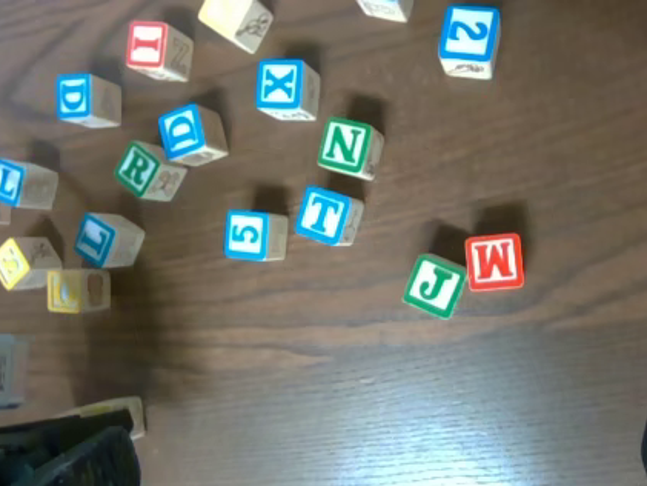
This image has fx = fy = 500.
Say whether the yellow cube at [77, 285] is less than 20 centimetres from the pincer tips.
Nope.
